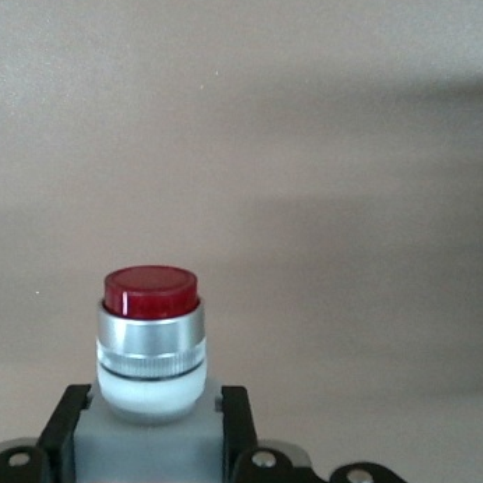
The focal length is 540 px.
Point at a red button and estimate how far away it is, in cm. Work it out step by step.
Position in the image: (138, 293)
Edge pixels: (105, 292), (196, 292)
Span in pixels = 196 - 105 = 91 px
Actual span ≈ 2.2 cm
Depth = focal length * actual span / span in pixels = 540 * 2.2 / 91 = 13.1 cm
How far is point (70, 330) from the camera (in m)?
0.30
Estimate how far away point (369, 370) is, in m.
0.30
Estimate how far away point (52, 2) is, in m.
0.25
